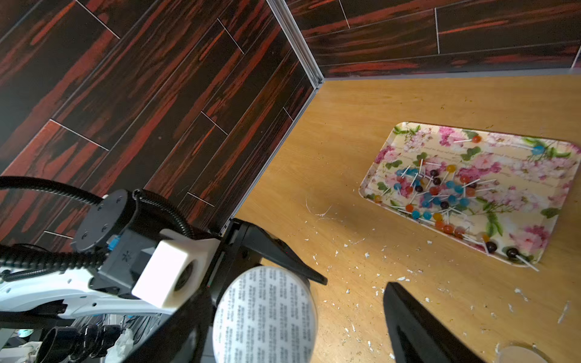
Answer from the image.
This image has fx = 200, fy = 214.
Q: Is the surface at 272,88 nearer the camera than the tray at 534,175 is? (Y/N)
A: N.
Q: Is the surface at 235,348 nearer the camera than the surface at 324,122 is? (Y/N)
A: Y.
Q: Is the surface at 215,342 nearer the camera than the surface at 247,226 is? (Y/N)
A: Y.
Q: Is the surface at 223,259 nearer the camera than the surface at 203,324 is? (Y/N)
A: N.
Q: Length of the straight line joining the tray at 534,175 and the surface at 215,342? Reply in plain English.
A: 50.1 cm
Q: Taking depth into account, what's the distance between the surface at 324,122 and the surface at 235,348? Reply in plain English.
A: It comes to 66.9 cm.
